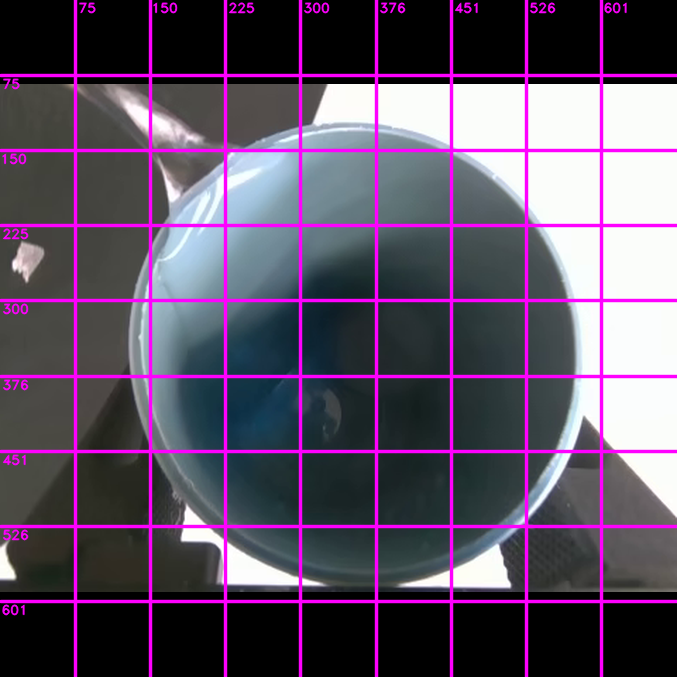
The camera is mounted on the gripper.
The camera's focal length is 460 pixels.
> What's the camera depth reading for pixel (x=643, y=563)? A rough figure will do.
About 69 mm
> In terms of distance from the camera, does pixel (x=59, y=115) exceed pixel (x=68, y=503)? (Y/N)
Y
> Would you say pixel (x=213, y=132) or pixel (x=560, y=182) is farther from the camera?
Pixel (x=560, y=182)
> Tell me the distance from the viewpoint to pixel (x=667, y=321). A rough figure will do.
About 424 mm
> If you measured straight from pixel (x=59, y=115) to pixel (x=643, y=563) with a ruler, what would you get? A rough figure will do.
About 274 mm
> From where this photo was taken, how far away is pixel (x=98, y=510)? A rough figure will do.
About 67 mm
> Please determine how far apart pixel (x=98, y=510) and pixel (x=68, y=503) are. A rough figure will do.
About 5 mm
